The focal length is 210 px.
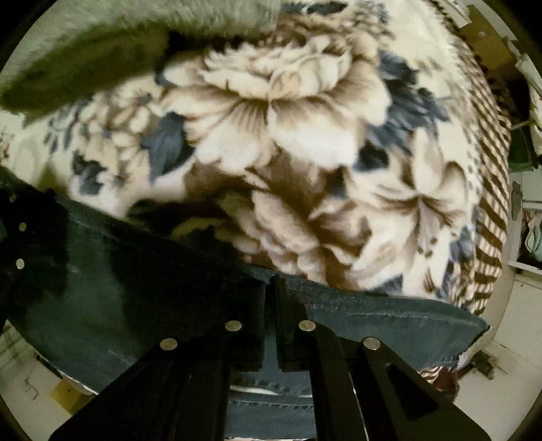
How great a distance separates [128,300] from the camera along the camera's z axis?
11.9 centimetres

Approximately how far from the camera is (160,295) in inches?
4.76

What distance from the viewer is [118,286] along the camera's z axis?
0.391ft
